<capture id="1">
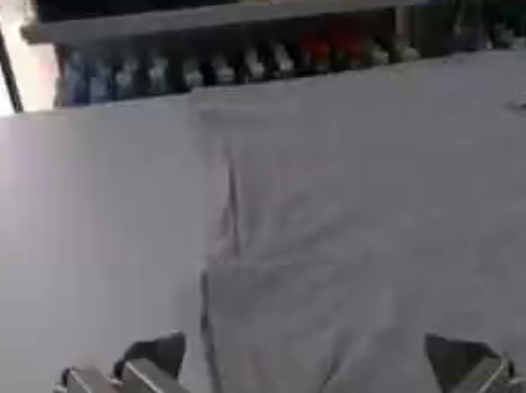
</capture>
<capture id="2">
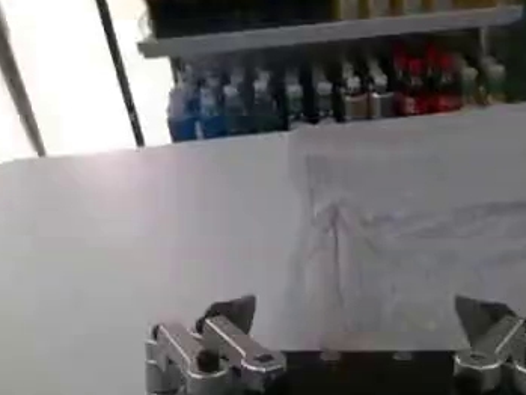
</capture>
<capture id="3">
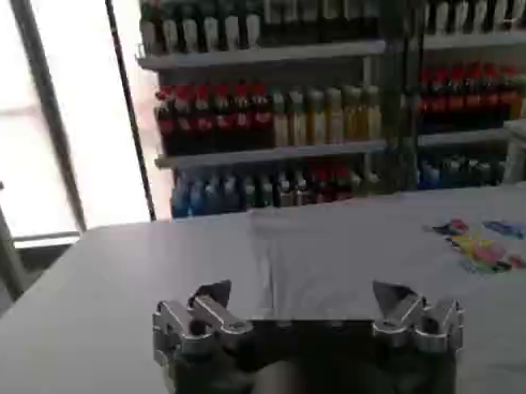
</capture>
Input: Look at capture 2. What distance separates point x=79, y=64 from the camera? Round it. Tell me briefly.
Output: Roughly 189 centimeters from the viewpoint.
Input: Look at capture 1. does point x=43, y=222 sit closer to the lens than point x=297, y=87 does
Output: Yes.
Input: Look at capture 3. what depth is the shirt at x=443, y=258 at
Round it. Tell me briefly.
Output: 45 centimeters.
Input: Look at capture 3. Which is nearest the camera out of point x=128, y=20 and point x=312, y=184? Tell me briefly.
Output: Point x=312, y=184 is closer.
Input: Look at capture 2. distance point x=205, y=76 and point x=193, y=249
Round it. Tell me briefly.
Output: approx 111 centimeters
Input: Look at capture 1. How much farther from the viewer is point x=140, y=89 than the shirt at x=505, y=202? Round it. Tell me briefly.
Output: 97 centimeters more distance.
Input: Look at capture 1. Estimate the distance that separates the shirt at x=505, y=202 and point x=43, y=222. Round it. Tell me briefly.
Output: They're about 30 centimeters apart.
